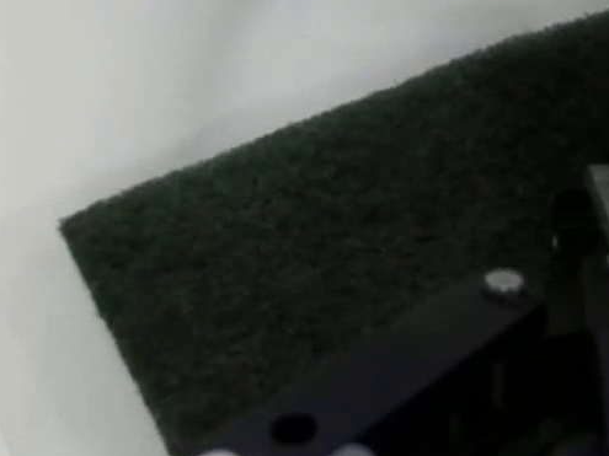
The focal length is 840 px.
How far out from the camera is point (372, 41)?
165mm

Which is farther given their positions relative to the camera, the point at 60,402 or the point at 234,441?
the point at 60,402

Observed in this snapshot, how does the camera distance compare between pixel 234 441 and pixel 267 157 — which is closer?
pixel 234 441

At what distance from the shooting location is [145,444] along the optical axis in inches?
6.95

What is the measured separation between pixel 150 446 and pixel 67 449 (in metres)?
0.015

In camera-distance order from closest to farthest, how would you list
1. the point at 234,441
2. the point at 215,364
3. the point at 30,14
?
the point at 234,441, the point at 30,14, the point at 215,364

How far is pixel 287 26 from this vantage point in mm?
161

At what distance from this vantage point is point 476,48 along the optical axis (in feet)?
0.544

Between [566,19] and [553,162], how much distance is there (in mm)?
30

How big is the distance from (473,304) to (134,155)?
0.074 meters

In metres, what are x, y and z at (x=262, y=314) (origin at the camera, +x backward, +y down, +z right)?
(-0.172, 0.017, -0.008)

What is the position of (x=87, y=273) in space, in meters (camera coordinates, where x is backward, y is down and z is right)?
(-0.164, 0.008, -0.039)

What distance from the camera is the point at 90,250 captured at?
16.2cm

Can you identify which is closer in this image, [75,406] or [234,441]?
[234,441]

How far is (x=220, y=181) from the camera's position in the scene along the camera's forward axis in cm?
16.5

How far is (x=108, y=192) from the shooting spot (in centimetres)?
16.3

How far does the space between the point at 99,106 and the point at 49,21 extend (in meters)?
0.017

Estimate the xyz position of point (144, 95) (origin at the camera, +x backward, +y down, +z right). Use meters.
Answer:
(-0.159, -0.025, -0.029)

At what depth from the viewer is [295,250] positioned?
170 mm

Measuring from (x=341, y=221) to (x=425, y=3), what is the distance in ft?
0.154

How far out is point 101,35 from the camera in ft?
0.508

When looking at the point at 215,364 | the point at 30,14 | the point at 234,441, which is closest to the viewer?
the point at 234,441

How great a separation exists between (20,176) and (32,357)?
0.034 m
